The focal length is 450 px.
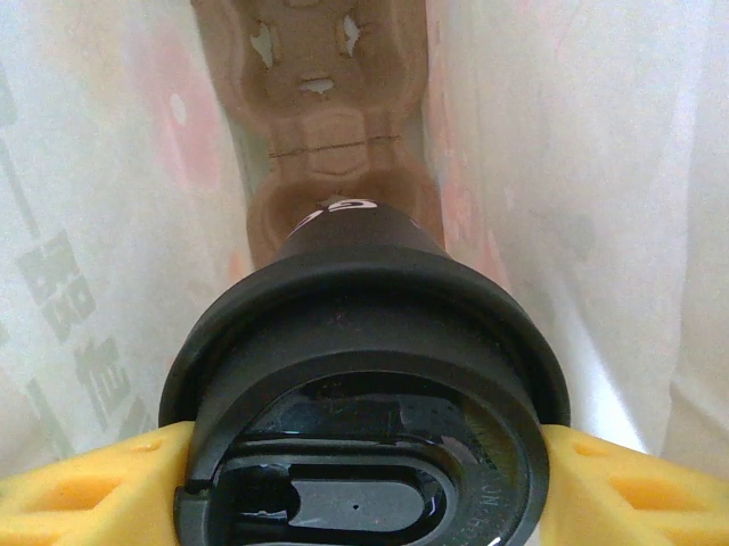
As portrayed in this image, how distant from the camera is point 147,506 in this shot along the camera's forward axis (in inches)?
2.74

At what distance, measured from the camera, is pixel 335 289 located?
3.22 inches

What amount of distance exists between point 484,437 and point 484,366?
1.4 cm

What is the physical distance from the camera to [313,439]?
0.250 ft

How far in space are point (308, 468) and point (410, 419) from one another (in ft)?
0.065

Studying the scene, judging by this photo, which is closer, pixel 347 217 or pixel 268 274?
pixel 268 274

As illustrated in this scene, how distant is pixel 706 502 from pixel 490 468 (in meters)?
0.031

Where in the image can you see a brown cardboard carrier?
(325, 126)

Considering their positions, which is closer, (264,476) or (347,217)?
(264,476)

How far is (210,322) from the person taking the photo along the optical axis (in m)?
0.083

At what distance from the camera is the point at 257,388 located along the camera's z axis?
71mm

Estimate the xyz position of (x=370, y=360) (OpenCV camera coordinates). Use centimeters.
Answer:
(0.1, 1.3, 7.0)

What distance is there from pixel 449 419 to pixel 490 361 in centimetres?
1.2

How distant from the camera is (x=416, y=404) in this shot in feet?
0.249

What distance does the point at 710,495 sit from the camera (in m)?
0.064

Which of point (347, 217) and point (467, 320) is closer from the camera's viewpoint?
point (467, 320)

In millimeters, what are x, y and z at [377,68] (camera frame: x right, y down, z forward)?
(8, -120, 257)

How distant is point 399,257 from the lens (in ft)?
0.272

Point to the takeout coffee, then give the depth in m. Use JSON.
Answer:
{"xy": [365, 387], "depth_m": 0.075}
